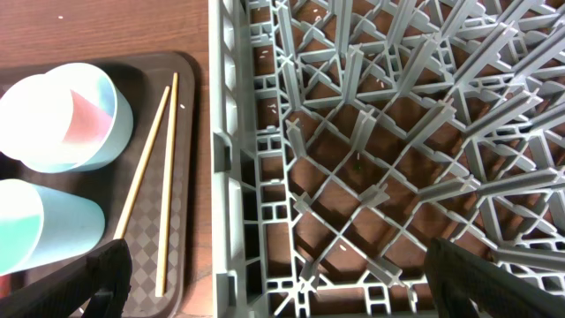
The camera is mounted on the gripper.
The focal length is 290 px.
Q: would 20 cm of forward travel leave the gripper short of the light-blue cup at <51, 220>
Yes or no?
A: no
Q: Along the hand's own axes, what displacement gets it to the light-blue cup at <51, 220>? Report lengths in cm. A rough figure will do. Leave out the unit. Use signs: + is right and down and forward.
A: -19, 7, 12
